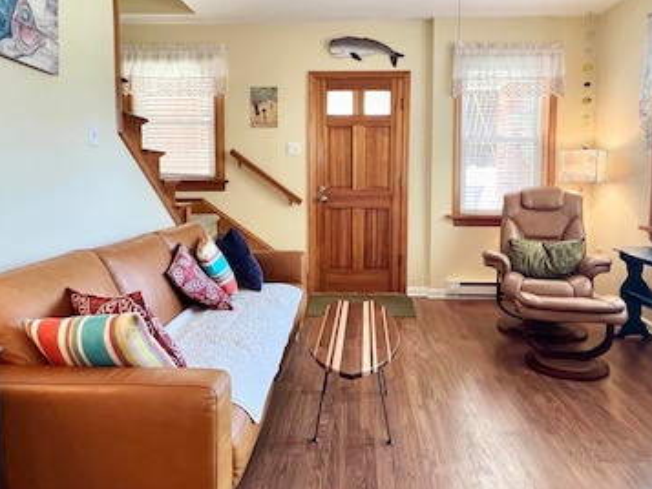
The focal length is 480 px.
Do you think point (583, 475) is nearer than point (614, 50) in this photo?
Yes

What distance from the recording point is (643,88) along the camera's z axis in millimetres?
3330

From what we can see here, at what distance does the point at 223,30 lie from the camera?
4.40 metres

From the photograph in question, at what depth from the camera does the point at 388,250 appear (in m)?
4.64

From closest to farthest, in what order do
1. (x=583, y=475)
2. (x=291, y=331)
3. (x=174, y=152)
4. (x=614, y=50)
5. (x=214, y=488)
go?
1. (x=214, y=488)
2. (x=583, y=475)
3. (x=291, y=331)
4. (x=614, y=50)
5. (x=174, y=152)

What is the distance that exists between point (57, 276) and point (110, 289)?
0.24m

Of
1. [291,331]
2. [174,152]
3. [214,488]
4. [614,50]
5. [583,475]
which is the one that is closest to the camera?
[214,488]

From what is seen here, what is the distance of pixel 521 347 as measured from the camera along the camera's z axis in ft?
10.6

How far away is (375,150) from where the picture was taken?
450 cm

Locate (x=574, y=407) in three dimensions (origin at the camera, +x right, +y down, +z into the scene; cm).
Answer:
(125, 81, 240)

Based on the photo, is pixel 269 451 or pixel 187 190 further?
pixel 187 190

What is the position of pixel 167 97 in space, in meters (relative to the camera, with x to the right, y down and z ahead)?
(-1.49, -1.40, 4.52)

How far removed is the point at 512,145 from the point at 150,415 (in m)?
3.96

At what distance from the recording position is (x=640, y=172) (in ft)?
11.6

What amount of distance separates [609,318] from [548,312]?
0.31 m

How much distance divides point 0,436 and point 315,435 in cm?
123

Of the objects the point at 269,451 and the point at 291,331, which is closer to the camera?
the point at 269,451

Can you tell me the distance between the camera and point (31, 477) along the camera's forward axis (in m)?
1.35

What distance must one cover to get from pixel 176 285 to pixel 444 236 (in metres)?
2.70

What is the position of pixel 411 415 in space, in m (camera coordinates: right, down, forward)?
(0.42, 0.82, 2.37)

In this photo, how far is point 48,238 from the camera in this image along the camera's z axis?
7.14 feet

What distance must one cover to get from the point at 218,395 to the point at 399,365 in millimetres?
1859

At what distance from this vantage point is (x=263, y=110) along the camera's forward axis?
176 inches
